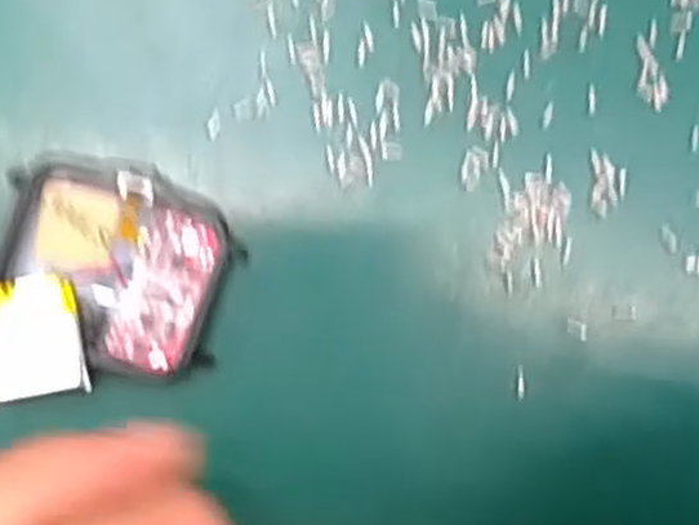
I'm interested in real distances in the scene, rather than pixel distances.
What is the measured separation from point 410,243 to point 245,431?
0.053 meters

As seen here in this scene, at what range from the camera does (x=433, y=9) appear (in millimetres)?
214

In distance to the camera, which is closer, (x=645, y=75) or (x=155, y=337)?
(x=155, y=337)

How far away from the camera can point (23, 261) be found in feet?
0.657

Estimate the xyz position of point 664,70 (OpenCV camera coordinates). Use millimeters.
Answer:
(69, -42, 221)

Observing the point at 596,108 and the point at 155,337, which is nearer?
the point at 155,337

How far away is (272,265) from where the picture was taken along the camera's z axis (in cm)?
21.2

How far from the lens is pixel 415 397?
21.7 cm

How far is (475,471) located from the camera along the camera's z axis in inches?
8.51

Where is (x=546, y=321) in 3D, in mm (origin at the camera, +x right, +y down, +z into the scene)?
(42, 13, 217)

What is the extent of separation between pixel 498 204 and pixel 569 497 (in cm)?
6.3

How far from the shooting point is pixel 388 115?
0.699ft

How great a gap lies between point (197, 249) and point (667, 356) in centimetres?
10.3

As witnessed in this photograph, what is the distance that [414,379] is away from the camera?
0.217 meters

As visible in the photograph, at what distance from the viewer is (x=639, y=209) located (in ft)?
0.721

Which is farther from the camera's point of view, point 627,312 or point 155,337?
point 627,312

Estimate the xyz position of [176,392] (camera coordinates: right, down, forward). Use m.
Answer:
(-0.036, 0.027, 0.208)

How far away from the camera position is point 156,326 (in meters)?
0.199

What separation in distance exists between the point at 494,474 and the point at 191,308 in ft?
0.239

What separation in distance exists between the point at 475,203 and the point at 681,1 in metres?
0.065
